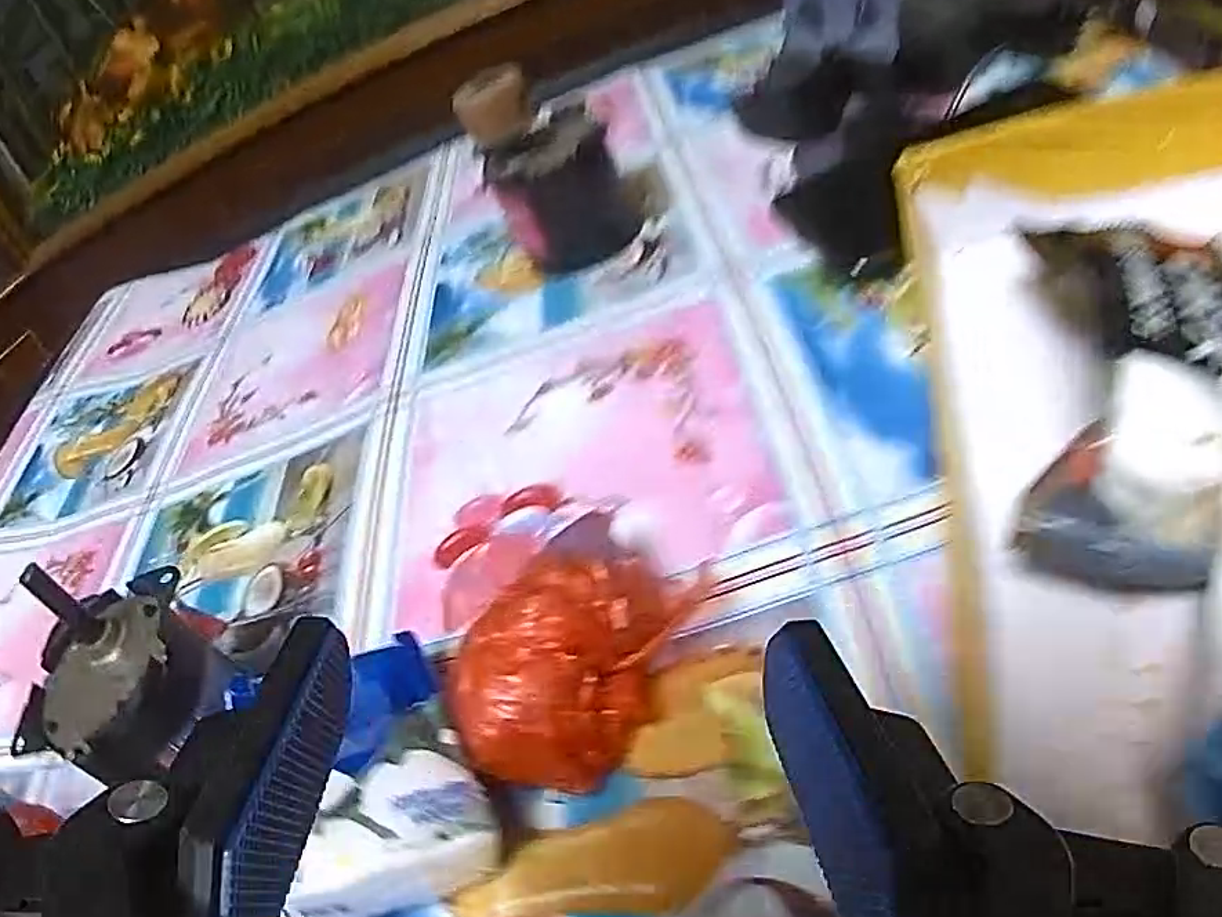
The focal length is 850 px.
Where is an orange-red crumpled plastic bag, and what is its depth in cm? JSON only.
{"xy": [566, 674], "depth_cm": 18.9}
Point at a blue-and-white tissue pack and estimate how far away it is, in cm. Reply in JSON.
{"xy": [387, 826], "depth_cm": 17.0}
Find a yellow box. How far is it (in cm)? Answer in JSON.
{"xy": [1174, 122], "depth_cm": 22.2}
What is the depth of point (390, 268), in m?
0.47
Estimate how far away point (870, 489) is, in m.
0.23
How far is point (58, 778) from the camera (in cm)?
26.8
